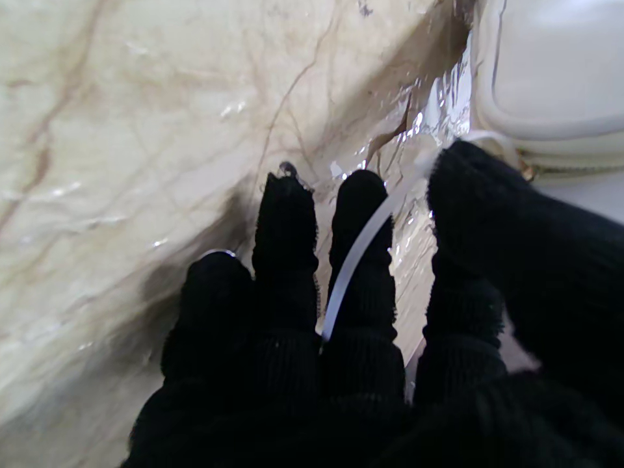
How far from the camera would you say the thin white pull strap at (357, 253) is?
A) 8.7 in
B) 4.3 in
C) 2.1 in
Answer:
B
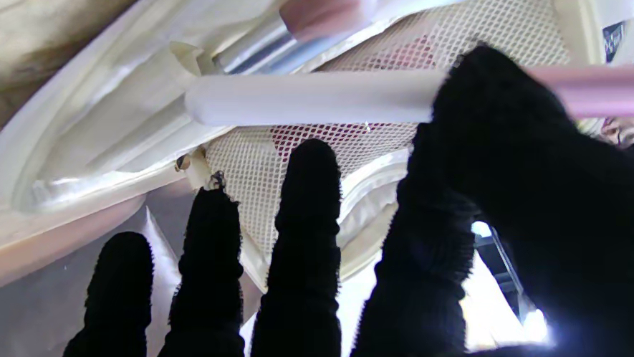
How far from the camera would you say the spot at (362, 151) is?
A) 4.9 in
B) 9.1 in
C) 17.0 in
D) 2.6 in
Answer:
B
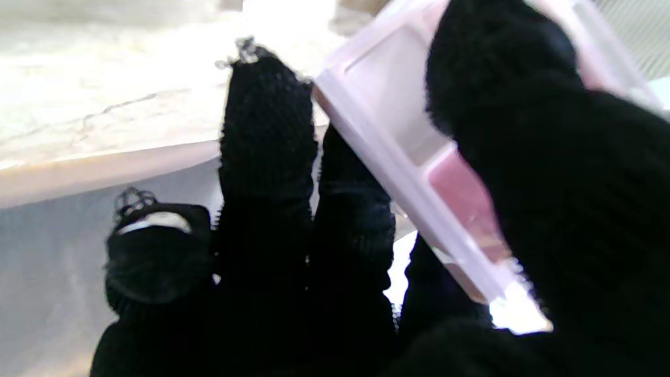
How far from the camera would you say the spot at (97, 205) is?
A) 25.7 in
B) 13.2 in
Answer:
B
